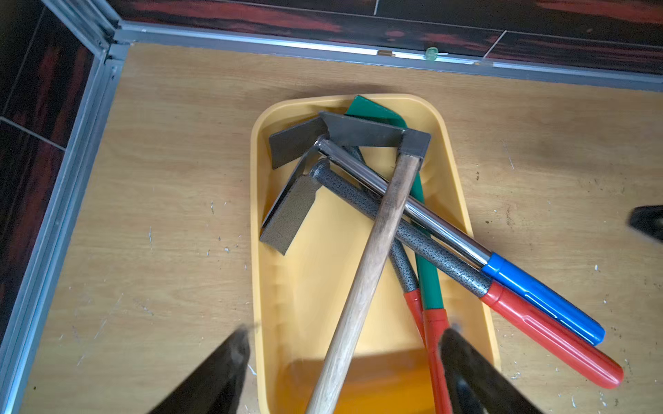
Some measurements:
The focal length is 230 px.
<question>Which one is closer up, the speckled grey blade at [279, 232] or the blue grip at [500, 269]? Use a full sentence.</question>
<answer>Of the two, the speckled grey blade at [279, 232] and the blue grip at [500, 269], the one nearest the camera is the blue grip.</answer>
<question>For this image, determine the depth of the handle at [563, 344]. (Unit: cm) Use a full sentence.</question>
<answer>The distance from the camera to the handle at [563, 344] is 21.3 cm.</answer>
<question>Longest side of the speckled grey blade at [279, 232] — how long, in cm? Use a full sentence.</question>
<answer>Along its longest axis, the speckled grey blade at [279, 232] measures 9.2 cm.</answer>
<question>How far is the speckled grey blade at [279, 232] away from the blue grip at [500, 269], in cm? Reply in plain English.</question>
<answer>Straight-line distance, the speckled grey blade at [279, 232] to the blue grip at [500, 269]: 24.1 cm.</answer>
